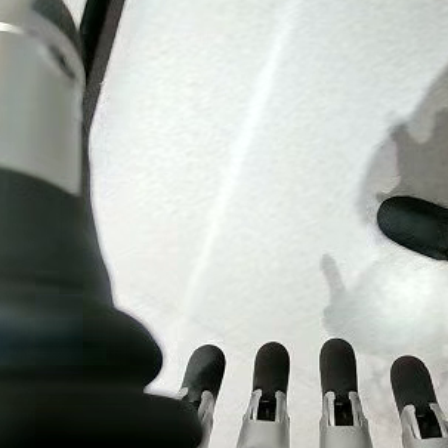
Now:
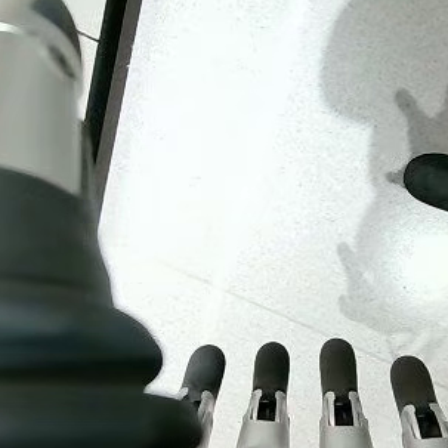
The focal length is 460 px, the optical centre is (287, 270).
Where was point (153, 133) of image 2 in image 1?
[124, 153]
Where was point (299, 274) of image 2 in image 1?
[266, 307]
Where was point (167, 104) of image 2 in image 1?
[141, 125]
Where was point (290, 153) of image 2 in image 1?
[264, 183]
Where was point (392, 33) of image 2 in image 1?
[371, 72]
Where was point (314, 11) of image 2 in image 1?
[295, 44]
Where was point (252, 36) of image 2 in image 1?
[231, 63]
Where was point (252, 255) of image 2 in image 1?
[219, 284]
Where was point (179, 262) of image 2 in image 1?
[143, 287]
